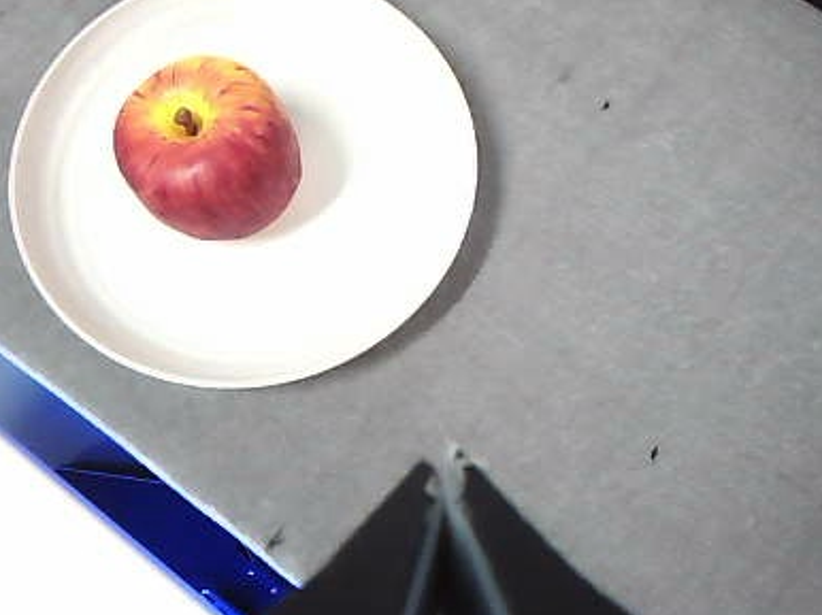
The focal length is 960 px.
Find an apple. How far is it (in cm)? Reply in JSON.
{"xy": [205, 139], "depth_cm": 37.1}
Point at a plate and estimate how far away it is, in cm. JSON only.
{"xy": [280, 305], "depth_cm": 41.8}
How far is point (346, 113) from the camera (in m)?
0.450
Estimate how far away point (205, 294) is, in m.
0.421
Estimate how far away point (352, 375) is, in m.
0.416
